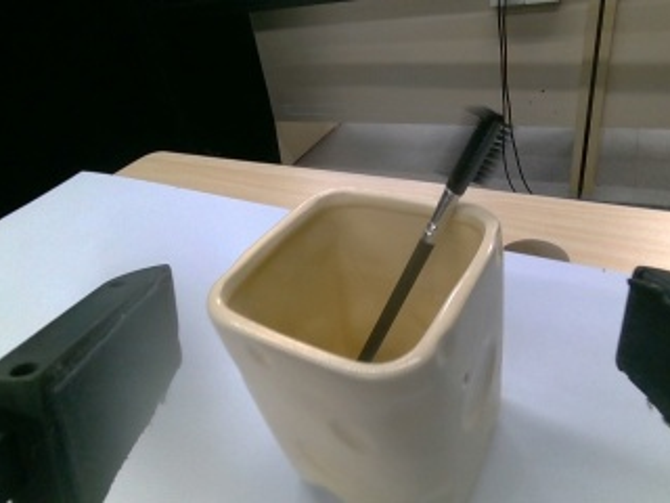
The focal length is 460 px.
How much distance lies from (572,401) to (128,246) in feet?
1.21

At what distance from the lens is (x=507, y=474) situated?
0.19 meters

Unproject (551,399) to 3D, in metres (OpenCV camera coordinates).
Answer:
(0.103, 0.070, 0.211)

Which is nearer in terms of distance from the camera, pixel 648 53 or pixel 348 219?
pixel 348 219

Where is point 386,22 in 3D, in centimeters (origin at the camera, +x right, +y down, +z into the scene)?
(15.5, -68.8, 135.3)

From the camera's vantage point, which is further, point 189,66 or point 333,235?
point 189,66

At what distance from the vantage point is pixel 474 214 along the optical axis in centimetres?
15.9

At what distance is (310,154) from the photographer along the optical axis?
196.2cm

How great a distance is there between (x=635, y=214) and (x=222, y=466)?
1.080 feet

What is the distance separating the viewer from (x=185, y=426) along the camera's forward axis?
0.25m

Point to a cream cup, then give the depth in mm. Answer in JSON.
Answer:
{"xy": [373, 367], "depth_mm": 116}

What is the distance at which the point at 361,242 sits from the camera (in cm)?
19.9

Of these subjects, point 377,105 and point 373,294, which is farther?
point 377,105

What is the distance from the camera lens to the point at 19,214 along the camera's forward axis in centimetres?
52.8

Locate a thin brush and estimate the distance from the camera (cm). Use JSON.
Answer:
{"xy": [430, 237], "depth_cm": 16.7}

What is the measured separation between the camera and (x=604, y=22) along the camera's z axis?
43.39 inches

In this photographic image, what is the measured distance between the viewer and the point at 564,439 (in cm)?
19.5

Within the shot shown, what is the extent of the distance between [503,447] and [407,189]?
0.27 m

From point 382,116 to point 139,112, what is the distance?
2.512 ft
